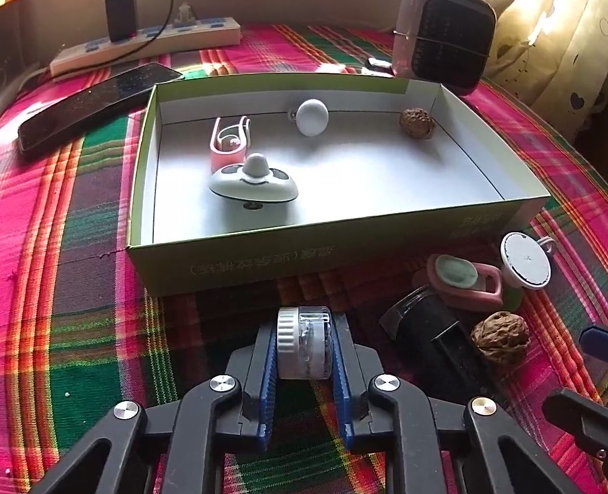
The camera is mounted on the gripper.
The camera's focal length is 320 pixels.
> Pixel (522, 69) — depth? A rough figure will do. Tell me briefly.
It's 56 centimeters away.
> Find out if pixel (244, 393) is farther than 4 centimeters from the camera
yep
> Please tell me whether pixel (207, 172) or pixel (277, 481) is farther from the camera. Tell me briefly.
My answer is pixel (207, 172).
> Can you tell how far pixel (532, 104) is from the camera? A rough figure will do. Tell me briefly.
Roughly 58 centimeters.
> Depth comparison between pixel (190, 83) and pixel (146, 52): which is farther? Tell me briefly.
Pixel (146, 52) is further away.
> Estimate the real-world distance between pixel (190, 83) and pixel (207, 172). A rough figure will do. Tell me briefly.
Around 7 centimeters.
